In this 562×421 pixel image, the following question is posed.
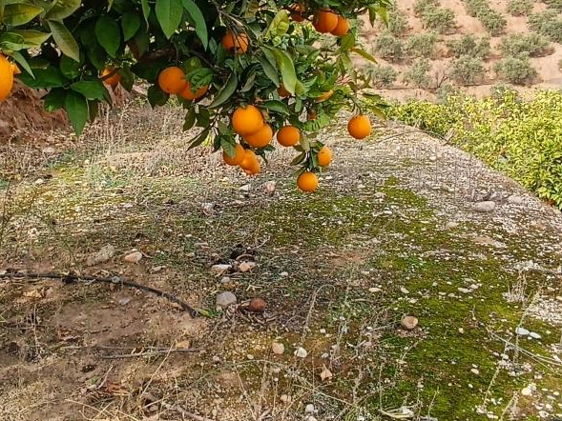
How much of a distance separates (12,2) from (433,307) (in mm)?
2540

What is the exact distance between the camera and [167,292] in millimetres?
3041

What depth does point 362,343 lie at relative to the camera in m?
2.75

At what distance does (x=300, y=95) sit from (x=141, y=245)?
2.03 m

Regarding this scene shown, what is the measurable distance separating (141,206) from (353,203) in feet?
5.08

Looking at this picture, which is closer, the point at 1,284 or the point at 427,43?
the point at 1,284

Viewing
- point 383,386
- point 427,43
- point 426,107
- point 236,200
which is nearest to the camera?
point 383,386

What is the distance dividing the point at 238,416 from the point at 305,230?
189 cm

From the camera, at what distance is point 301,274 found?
3.36 m

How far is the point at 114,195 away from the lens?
459cm

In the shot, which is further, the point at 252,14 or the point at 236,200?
the point at 236,200

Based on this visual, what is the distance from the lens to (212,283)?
3193mm

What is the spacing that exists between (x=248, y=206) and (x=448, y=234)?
136 cm

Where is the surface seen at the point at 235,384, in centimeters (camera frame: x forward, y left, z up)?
(241, 18, -65)

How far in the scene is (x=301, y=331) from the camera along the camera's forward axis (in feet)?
9.18

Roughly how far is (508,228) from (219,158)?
8.40 feet

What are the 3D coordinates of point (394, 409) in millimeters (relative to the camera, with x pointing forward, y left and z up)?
(2377, -397, -703)

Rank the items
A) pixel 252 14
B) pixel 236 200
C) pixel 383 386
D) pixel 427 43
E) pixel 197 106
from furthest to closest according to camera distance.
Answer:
1. pixel 427 43
2. pixel 236 200
3. pixel 383 386
4. pixel 197 106
5. pixel 252 14

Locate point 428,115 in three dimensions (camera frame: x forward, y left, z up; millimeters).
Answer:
(8778, -2060, 1381)

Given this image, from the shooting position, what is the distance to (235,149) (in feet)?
6.53

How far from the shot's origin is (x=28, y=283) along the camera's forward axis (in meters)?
3.06

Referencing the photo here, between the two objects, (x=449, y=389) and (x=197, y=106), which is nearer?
(x=197, y=106)

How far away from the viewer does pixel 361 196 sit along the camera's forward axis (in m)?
4.76
